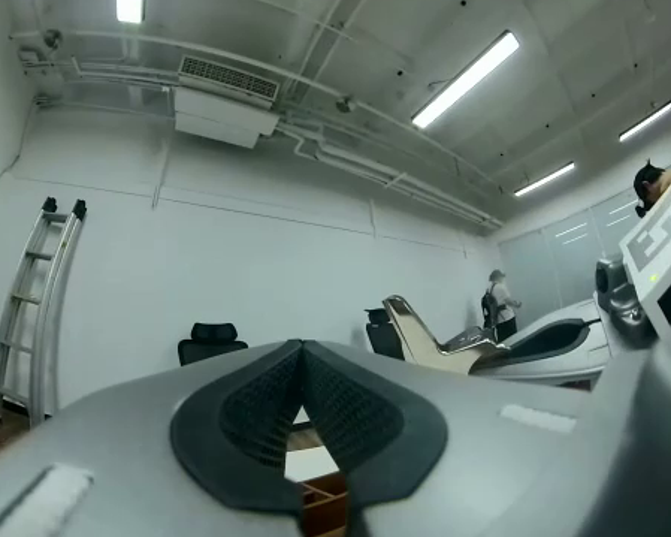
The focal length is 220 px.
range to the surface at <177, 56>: 12.0 ft
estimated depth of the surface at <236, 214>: 19.0 ft
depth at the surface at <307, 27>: 12.3 ft
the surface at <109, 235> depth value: 12.7 ft
